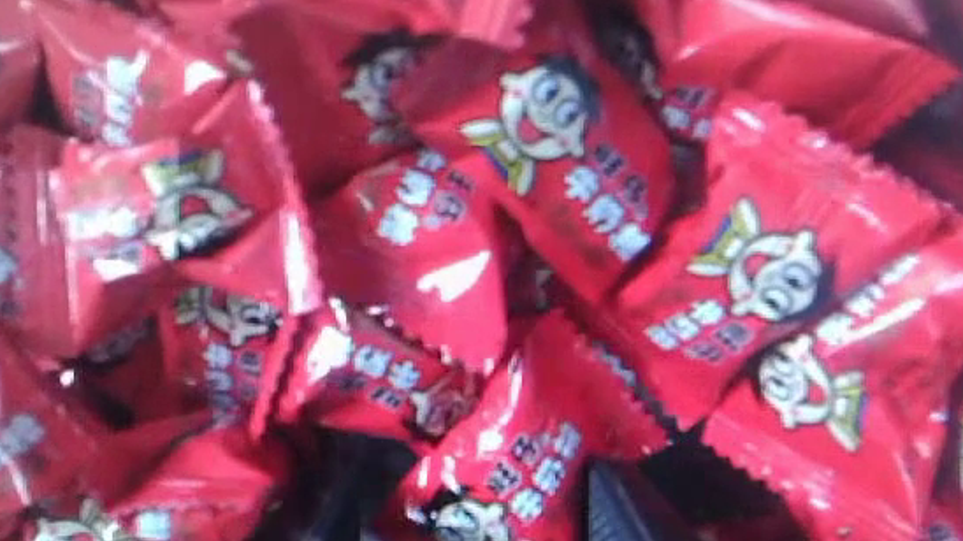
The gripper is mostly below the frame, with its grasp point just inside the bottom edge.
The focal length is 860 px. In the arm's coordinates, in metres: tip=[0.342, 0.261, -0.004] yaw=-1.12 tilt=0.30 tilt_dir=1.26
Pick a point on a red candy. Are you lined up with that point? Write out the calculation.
Red candy: at (802, 220)
Where the gripper would land: (473, 523)
Offset right in the image ≈ 0.039 m
Offset up in the image ≈ 0.043 m
Image right, in the arm's axes = (cos(yaw), sin(yaw)) = (cos(-1.12), sin(-1.12)) = (0.436, -0.900)
Image up, in the arm's axes = (-sin(yaw), cos(yaw)) = (0.900, 0.436)
Move = offset right · image right + offset up · image up = 0.039 · (0.436, -0.900) + 0.043 · (0.900, 0.436) = (0.056, -0.016) m
New position = tip + move = (0.342, 0.261) + (0.056, -0.016) = (0.398, 0.245) m
Distance to move = √(0.056² + (-0.016)²) = 0.058 m
Lined up (within 0.02 m)? 0.058 ≥ 0.02, so no
